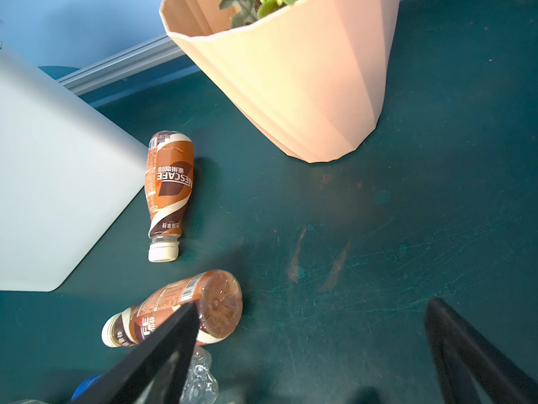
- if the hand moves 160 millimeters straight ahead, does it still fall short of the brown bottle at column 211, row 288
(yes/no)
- no
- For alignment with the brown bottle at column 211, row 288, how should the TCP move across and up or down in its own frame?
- left 80 millimeters, down 83 millimeters
